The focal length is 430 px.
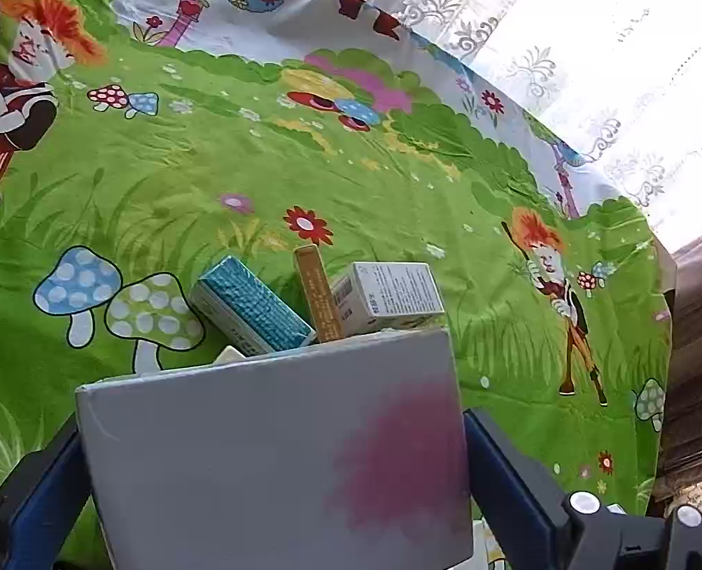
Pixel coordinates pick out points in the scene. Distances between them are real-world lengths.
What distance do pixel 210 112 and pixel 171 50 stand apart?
10.8cm

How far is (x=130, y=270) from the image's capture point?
0.235 metres

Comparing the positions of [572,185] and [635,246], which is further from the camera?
[572,185]

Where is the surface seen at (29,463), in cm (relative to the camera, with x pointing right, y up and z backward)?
(-6.7, -3.9, -6.8)

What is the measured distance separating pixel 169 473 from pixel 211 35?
0.476 metres

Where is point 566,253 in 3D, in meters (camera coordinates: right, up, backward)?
(0.304, 0.043, -0.552)

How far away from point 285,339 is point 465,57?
565 mm

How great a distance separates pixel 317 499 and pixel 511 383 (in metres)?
0.314

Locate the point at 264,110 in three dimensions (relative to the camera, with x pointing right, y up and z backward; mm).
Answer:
(-78, 164, -378)

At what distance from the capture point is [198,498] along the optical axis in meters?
0.077

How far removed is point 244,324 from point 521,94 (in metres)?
0.645

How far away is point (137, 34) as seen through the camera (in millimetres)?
349

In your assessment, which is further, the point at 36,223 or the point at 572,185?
the point at 572,185

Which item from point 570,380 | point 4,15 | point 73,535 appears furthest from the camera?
point 570,380

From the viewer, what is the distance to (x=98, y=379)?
193 millimetres

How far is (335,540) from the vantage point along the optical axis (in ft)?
0.279

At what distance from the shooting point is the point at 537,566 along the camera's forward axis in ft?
0.216

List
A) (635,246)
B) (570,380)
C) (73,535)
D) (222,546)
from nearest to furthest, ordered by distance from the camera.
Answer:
(222,546) → (73,535) → (570,380) → (635,246)

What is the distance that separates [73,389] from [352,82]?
0.454 meters

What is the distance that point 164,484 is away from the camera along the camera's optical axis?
0.246ft

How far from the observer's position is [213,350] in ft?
0.782

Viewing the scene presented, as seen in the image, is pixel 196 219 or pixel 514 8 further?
pixel 514 8

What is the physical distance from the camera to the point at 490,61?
60.3cm
